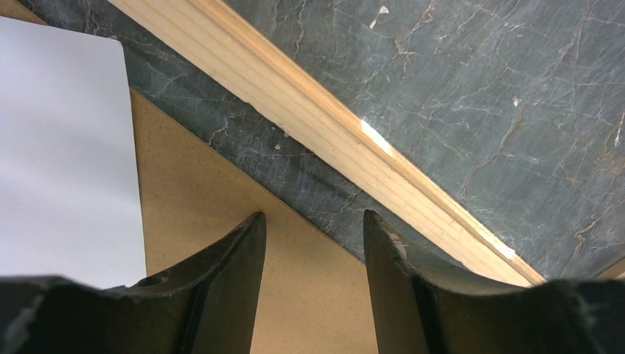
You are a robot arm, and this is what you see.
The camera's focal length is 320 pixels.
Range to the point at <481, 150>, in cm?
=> approximately 15.2 centimetres
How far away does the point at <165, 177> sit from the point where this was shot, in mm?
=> approximately 138 millimetres
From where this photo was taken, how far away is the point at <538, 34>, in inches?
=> approximately 5.1 inches
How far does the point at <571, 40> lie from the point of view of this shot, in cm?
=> approximately 13.2 centimetres
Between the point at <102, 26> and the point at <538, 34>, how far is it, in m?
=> approximately 0.167 metres
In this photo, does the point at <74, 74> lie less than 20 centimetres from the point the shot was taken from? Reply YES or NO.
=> YES
